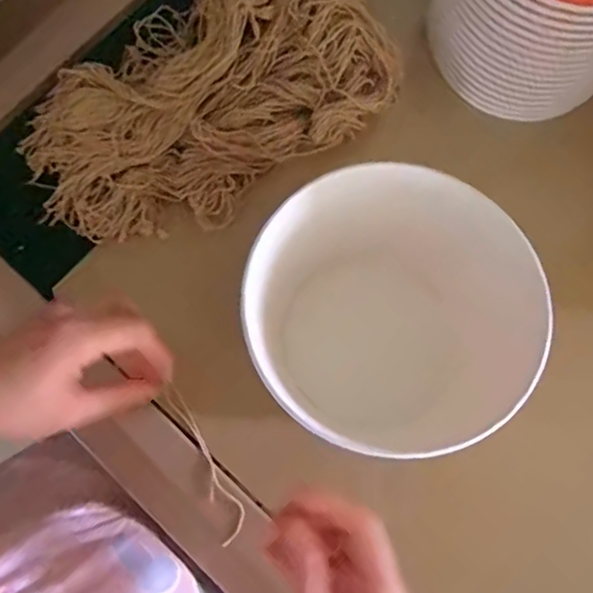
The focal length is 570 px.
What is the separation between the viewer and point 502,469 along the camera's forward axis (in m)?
0.57

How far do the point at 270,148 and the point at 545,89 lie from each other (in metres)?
0.23

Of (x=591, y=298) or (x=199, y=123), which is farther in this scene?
(x=591, y=298)

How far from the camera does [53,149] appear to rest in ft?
1.49

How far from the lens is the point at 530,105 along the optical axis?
1.557ft

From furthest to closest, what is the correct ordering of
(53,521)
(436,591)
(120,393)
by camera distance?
1. (436,591)
2. (53,521)
3. (120,393)

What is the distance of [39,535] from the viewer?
356 mm

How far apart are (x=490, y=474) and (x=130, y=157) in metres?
0.45

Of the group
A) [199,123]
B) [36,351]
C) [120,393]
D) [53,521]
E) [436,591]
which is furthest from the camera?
[436,591]

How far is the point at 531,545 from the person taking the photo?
53.0cm

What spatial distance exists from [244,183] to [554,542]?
427 millimetres

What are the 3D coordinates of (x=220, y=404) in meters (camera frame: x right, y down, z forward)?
(-0.066, 0.093, 0.489)

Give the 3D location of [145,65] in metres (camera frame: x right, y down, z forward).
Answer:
(-0.126, -0.192, 0.473)

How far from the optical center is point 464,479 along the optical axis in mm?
578

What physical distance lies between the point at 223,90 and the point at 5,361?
260 mm

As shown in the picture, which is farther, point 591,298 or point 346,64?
point 591,298

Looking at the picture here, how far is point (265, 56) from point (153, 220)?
0.16m

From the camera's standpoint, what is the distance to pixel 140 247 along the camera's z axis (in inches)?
17.93

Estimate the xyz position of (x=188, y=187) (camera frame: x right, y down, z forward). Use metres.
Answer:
(-0.085, -0.086, 0.450)

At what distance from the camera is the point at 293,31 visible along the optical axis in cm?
43.8

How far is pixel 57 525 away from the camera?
37.6 centimetres

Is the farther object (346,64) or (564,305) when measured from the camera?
(564,305)

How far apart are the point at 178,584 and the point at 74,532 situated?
0.08m
